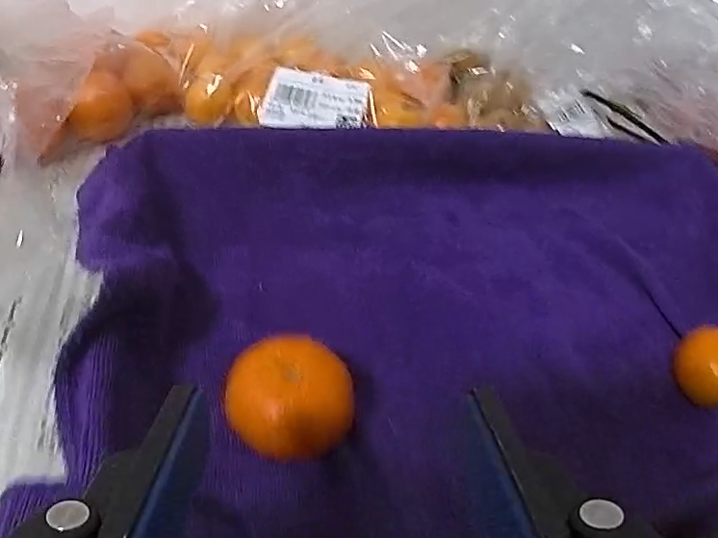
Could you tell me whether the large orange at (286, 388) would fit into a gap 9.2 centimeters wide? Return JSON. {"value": true}
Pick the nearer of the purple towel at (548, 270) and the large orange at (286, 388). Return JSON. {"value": "large orange"}
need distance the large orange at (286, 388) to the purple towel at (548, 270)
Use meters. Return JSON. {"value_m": 0.15}
